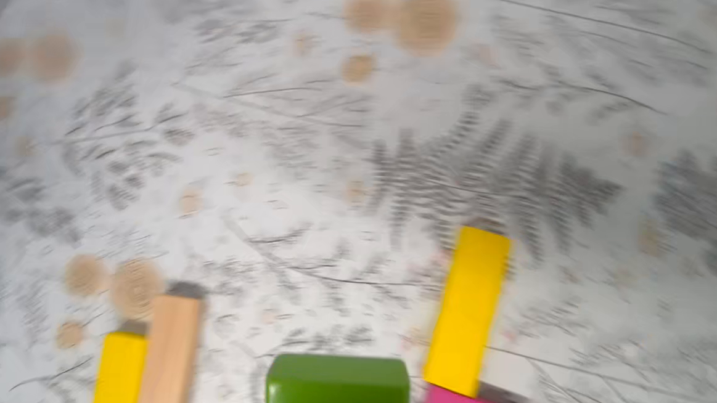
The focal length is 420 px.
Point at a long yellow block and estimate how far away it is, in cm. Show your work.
Position in the image: (483, 249)
Edges: (441, 305), (492, 317)
Size in the image = √((492 - 441)² + (317 - 305)²) = 52 px
Actual size ≈ 3.0 cm
Distance = focal length · actual size / size in the image = 420 · 3.0 / 52 = 24.2 cm
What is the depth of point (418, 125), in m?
0.279
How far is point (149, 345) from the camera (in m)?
0.269
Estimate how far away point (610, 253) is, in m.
0.256
